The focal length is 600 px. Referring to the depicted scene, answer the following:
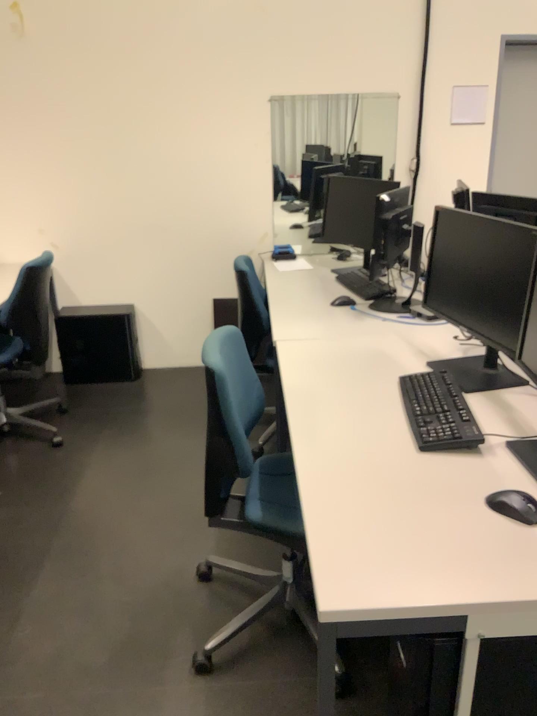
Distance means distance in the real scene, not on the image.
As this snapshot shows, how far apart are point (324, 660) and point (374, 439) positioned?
0.62 metres

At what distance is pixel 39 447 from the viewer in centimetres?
306

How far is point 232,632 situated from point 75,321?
2.39 meters

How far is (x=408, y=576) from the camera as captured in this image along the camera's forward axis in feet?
3.60

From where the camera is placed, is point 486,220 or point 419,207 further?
point 419,207

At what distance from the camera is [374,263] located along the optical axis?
327 centimetres

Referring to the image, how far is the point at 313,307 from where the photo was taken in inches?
107

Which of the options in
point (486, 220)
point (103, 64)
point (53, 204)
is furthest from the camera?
point (53, 204)

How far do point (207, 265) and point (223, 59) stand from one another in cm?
121

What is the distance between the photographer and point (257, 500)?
178 cm

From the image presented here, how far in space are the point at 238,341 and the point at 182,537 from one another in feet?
3.15

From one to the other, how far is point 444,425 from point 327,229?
2085 mm

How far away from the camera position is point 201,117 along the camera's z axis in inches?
140

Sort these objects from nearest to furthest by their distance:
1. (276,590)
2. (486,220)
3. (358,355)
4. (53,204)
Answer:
1. (486,220)
2. (276,590)
3. (358,355)
4. (53,204)

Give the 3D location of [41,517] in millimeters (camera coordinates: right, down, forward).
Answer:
(-940, 698, 2506)

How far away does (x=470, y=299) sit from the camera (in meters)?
1.86

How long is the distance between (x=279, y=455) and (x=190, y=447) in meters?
1.04

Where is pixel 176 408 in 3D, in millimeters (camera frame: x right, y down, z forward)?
(-527, 336, 3471)

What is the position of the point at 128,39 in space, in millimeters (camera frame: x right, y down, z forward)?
(-781, -1751, 3383)

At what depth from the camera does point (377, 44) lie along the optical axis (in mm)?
3463

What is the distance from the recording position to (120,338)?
375 centimetres

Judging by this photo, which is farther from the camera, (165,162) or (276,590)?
(165,162)

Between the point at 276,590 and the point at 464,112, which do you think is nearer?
the point at 276,590
